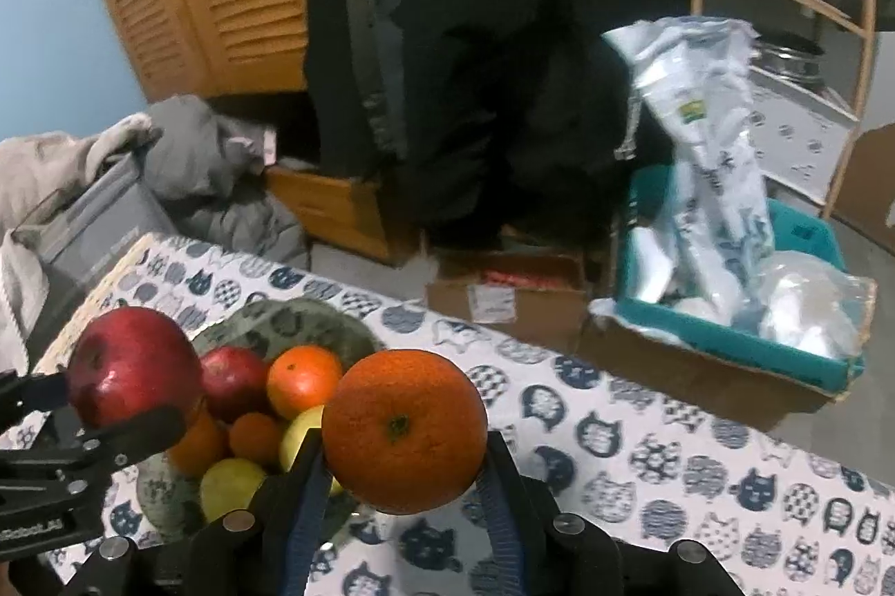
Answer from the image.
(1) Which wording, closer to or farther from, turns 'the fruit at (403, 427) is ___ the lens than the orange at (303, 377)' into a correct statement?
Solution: closer to
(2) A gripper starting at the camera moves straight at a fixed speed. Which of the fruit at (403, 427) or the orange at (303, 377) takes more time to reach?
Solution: the orange
